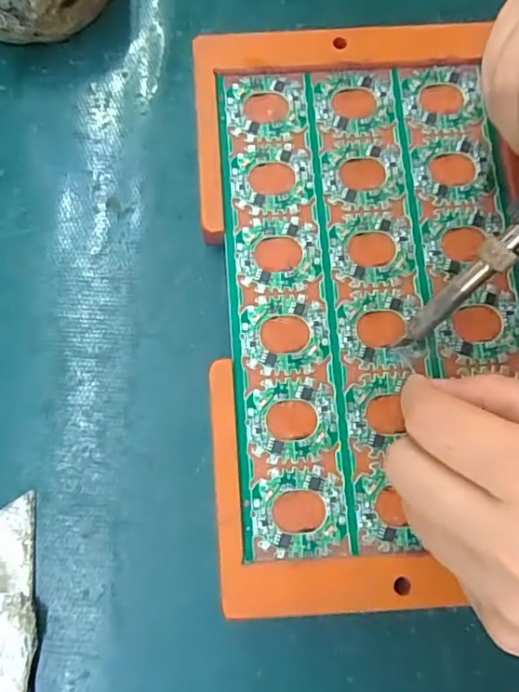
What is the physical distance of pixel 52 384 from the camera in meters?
0.225

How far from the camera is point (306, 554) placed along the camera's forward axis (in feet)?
0.689

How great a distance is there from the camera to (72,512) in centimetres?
21.8

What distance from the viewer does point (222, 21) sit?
0.262m

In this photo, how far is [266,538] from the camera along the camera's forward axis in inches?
8.30

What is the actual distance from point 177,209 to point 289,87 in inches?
2.92

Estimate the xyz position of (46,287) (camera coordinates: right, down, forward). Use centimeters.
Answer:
(-9.1, -2.5, 23.2)

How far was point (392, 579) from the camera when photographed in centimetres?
20.7

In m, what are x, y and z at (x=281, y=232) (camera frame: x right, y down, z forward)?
(0.009, -0.048, 0.233)

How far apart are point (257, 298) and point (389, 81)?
0.117m

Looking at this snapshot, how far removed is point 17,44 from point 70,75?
29 mm

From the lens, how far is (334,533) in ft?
0.698

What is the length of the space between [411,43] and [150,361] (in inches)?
7.23

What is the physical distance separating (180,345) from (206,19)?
0.160m

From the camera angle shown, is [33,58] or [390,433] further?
[33,58]

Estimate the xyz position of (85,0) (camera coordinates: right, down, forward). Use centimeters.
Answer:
(-7.9, -15.7, 24.2)

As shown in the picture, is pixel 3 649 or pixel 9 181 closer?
pixel 3 649

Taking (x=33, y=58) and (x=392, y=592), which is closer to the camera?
(x=392, y=592)

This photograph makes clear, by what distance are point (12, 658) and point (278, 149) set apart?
0.226 meters

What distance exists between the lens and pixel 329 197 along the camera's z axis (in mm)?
238

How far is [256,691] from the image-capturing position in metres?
0.210
